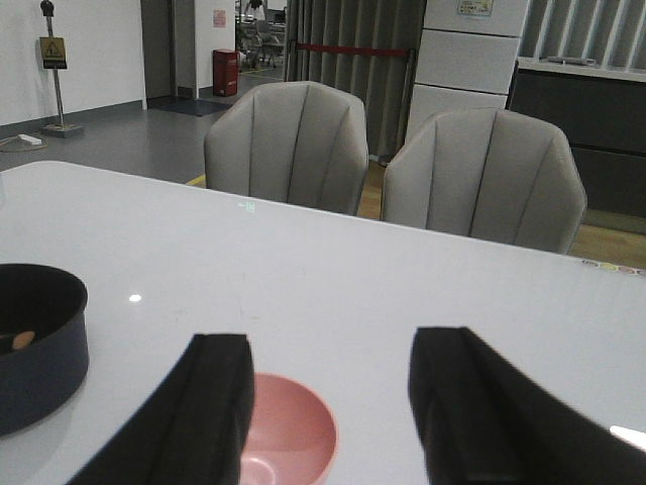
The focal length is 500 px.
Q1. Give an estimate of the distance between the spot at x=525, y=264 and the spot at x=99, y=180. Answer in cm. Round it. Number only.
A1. 82

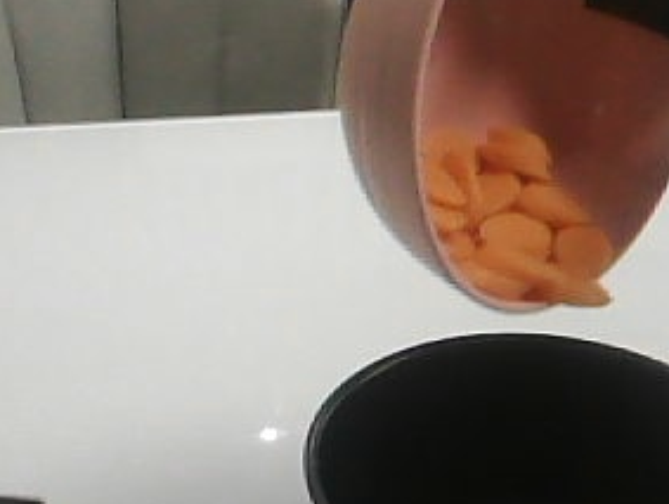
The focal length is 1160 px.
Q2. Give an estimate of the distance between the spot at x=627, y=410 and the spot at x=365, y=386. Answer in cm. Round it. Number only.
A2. 11

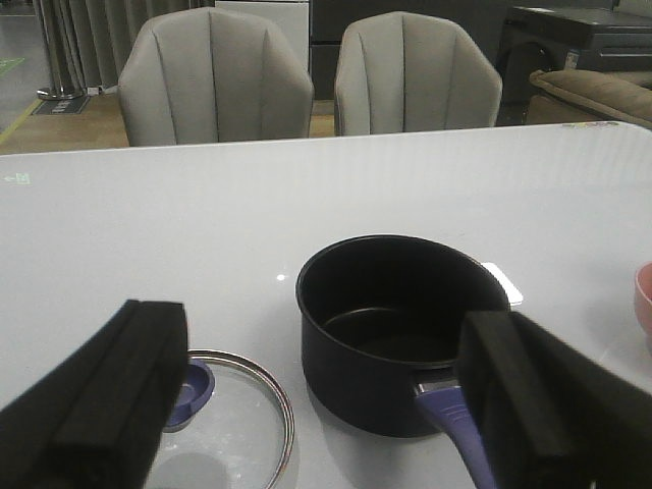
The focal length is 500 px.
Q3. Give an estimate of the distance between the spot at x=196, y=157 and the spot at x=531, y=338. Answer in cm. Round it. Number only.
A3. 82

